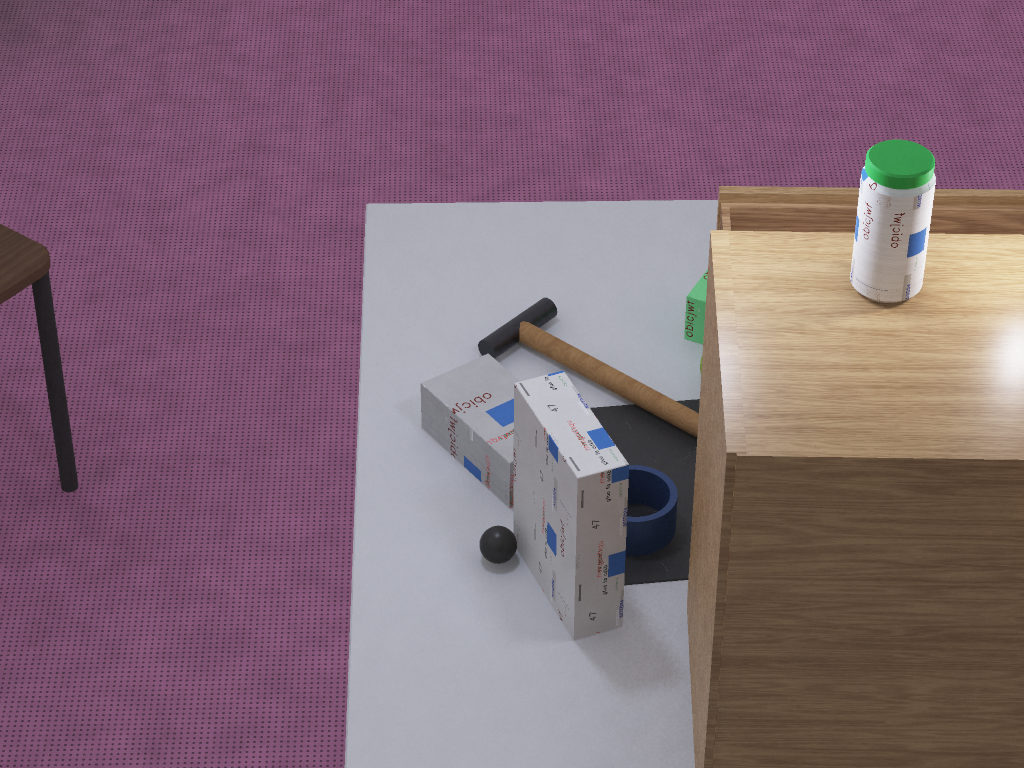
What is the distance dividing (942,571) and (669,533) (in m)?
0.565

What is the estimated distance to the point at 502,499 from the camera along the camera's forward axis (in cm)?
272.7

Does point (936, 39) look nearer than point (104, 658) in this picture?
No

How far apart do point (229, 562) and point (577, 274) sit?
110.0 centimetres

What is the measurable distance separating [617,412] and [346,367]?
1.526 meters

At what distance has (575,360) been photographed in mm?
2885

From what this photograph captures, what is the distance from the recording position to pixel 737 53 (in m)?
5.122

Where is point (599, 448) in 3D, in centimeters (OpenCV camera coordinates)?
(8.5, 6.3, 246.1)

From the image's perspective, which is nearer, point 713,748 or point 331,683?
point 713,748

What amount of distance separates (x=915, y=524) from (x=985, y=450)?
89 millimetres

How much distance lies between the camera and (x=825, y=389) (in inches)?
83.80

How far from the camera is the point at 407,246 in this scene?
3101 millimetres

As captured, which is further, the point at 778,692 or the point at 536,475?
the point at 536,475

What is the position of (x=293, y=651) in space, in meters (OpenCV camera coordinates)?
(-0.328, 0.401, 3.781)

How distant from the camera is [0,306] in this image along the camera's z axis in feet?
14.599

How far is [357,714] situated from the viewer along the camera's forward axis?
2483 mm

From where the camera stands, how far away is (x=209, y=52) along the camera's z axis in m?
5.120
